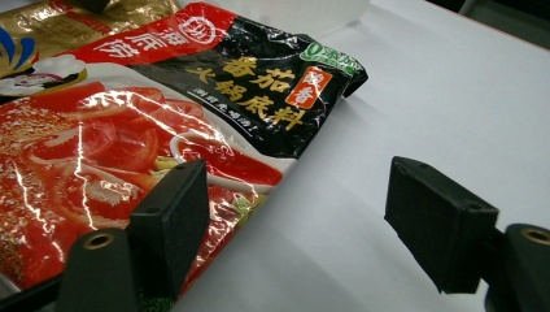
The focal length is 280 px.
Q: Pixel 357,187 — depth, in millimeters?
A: 159
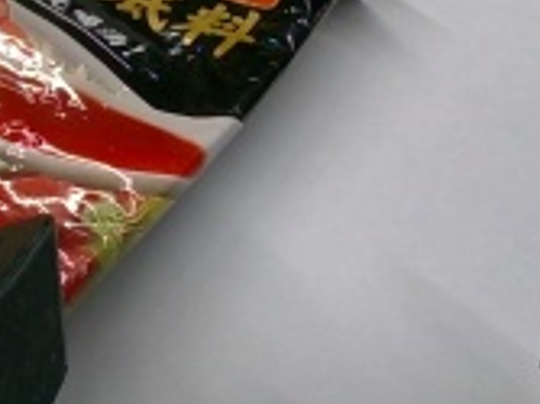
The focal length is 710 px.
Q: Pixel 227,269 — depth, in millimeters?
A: 146
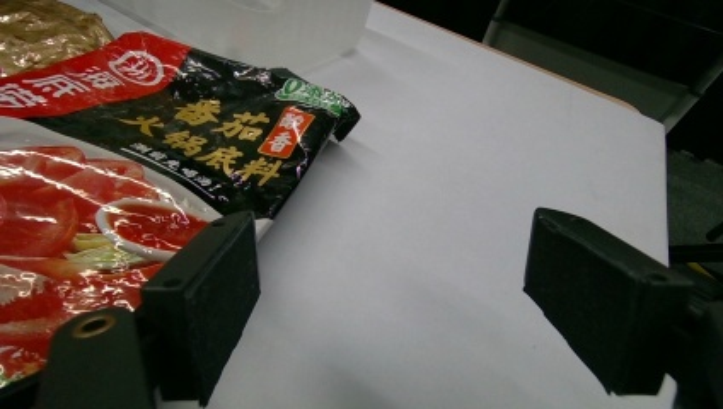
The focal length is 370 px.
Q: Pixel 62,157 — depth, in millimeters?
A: 131
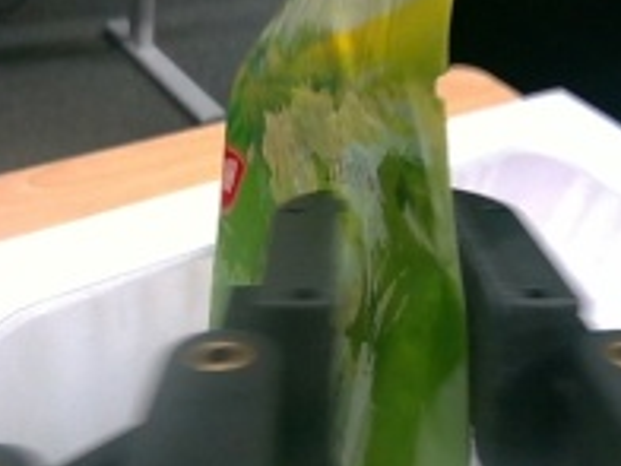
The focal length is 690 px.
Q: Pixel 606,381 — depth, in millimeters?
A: 69
